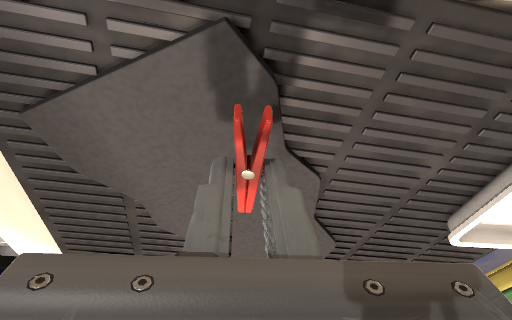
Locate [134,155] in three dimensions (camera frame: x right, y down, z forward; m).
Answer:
(-0.078, -0.003, 0.204)

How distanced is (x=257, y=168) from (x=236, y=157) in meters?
0.013

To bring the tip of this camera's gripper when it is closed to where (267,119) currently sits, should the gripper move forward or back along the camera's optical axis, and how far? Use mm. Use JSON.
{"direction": "back", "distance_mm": 36}

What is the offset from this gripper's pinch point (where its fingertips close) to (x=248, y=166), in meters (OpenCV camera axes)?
(0.001, -0.004, -0.011)

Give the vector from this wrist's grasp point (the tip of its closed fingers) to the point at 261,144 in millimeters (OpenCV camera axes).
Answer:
(7, -14, -26)

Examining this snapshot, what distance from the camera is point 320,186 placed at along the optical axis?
0.244m

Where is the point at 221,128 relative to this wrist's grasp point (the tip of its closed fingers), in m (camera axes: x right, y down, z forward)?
(-0.016, -0.026, 0.023)

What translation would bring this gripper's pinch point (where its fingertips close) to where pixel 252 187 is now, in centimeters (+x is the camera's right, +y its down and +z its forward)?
(0.3, 0.7, -0.1)

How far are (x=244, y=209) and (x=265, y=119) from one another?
6.8 centimetres

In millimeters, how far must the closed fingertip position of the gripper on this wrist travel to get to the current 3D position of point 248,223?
118

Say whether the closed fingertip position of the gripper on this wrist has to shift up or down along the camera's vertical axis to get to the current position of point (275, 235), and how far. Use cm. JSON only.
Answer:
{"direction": "down", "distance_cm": 1.8}

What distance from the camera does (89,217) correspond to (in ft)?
0.903

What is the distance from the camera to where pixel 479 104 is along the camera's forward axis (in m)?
0.184

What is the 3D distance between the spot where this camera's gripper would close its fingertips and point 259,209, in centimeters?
9.7

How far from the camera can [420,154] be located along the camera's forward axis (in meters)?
0.213

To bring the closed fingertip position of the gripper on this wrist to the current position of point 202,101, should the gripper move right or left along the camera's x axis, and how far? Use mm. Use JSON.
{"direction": "left", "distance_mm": 25}

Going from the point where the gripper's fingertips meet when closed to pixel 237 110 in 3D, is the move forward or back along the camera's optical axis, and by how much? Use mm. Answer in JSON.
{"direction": "back", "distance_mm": 34}

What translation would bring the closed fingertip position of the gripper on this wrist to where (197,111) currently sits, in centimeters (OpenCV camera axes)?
(-2.8, -3.5, 1.2)

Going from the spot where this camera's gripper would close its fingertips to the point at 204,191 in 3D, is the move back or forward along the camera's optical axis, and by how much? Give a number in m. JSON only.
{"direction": "back", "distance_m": 0.038}
